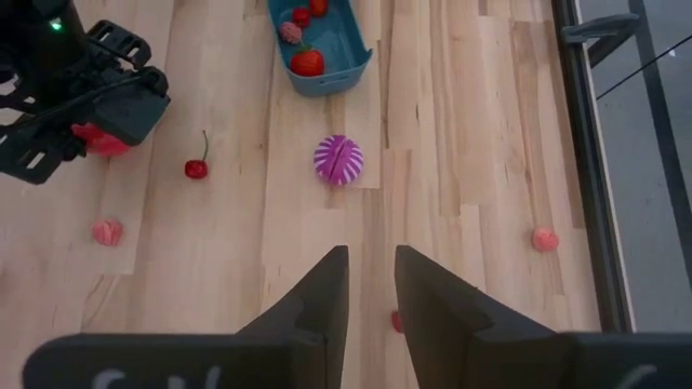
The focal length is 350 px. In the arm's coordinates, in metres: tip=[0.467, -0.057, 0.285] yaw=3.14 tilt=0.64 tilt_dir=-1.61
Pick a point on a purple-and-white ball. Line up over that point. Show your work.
Purple-and-white ball: pixel (337, 160)
Spot straight below the gripper: (346, 287)
Error right in the picture: about -0.011 m
Error up in the picture: about 0.135 m
Picture right, in the arm's axes = (cos(yaw), sin(yaw)) = (cos(3.14), sin(3.14)) = (-1.000, 0.002)
Picture up, in the arm's axes = (-sin(yaw), cos(yaw)) = (-0.002, -1.000)
Move = error right * picture right + error up * picture up = -0.011 * (-1.000, 0.002) + 0.135 * (-0.002, -1.000) = (0.011, -0.135) m
New position = tip + move = (0.467, -0.057) + (0.011, -0.135) = (0.478, -0.192) m
Distance to move = sqrt(0.011^2 + (-0.135)^2) = 0.135 m
Already lined up (within 0.02 m)? 0.135 >= 0.02, so no
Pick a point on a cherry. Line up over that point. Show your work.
Cherry: pixel (196, 165)
Spot straight below the gripper: (346, 287)
Error right in the picture: about -0.171 m
Error up in the picture: about 0.132 m
Picture right, in the arm's axes = (cos(yaw), sin(yaw)) = (cos(3.14), sin(3.14)) = (-1.000, 0.002)
Picture up, in the arm's axes = (-sin(yaw), cos(yaw)) = (-0.002, -1.000)
Move = error right * picture right + error up * picture up = -0.171 * (-1.000, 0.002) + 0.132 * (-0.002, -1.000) = (0.171, -0.132) m
New position = tip + move = (0.467, -0.057) + (0.171, -0.132) = (0.638, -0.189) m
Distance to move = sqrt(0.171^2 + (-0.132)^2) = 0.216 m
Already lined up (within 0.02 m)? 0.216 >= 0.02, so no
